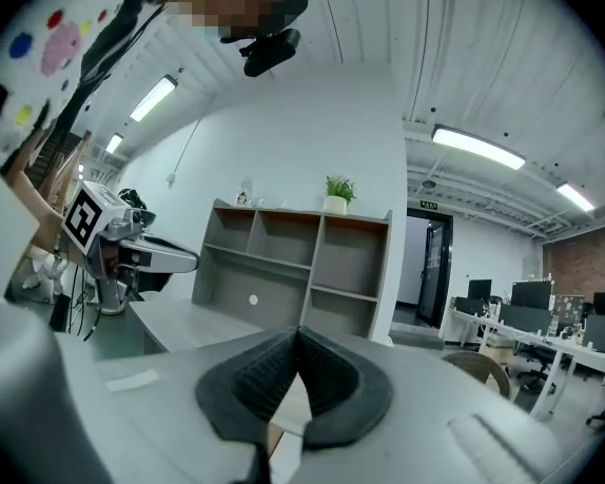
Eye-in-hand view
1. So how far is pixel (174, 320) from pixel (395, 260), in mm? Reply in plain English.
Roughly 964 millimetres.
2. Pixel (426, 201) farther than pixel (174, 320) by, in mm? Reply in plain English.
2003 millimetres more distance.
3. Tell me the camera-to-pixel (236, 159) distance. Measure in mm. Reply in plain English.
It's about 1017 millimetres away.
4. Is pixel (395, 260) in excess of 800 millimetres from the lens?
Nope.
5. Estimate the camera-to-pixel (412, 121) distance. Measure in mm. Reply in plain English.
About 1427 millimetres.
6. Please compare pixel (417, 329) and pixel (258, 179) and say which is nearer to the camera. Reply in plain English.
Pixel (258, 179) is the nearer one.
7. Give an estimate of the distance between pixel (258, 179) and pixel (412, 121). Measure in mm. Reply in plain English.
Looks like 1966 millimetres.
